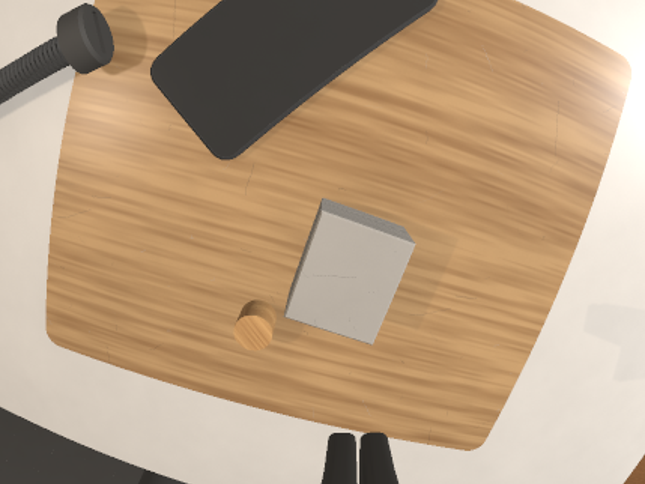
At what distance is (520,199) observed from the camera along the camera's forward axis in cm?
25.2

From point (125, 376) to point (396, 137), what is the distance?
23.4 cm

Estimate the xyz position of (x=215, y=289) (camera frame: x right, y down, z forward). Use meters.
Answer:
(-0.064, 0.028, 0.269)

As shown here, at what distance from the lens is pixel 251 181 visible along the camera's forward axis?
25.2 centimetres

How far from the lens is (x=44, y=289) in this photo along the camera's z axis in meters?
0.272

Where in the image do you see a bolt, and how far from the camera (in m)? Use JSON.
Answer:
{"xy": [77, 44], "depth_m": 0.198}

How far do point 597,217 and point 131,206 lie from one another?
0.286m

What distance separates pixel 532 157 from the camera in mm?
246

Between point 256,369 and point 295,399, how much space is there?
0.033 m

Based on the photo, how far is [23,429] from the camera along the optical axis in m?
0.602

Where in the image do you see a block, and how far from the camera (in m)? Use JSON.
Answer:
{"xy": [348, 272], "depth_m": 0.223}

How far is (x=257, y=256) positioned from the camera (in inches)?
10.37

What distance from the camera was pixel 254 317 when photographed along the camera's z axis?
0.249m

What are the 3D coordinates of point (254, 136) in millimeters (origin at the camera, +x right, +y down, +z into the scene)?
(-36, -56, 238)

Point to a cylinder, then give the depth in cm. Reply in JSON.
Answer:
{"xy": [256, 325], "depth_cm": 25.0}

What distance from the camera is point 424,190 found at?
25.2 cm

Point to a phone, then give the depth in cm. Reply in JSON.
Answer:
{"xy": [292, 32], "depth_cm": 22.4}
